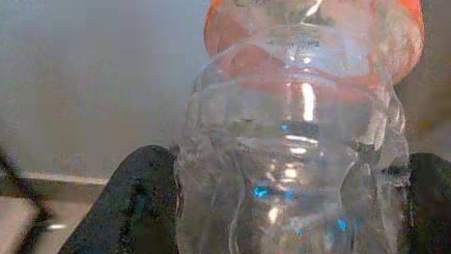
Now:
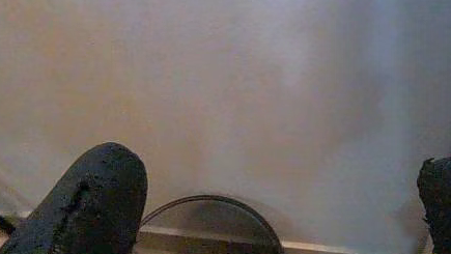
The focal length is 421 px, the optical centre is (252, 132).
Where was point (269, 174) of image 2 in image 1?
hidden
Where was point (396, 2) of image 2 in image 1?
out of view
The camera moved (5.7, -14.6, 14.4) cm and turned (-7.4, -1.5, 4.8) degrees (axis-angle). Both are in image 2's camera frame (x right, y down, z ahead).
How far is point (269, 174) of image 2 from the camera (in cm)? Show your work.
In image 1: hidden, so can't triangulate
Estimated depth: about 56.5 cm
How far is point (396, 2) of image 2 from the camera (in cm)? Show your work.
In image 1: out of view, so can't triangulate
Estimated depth: about 32.8 cm
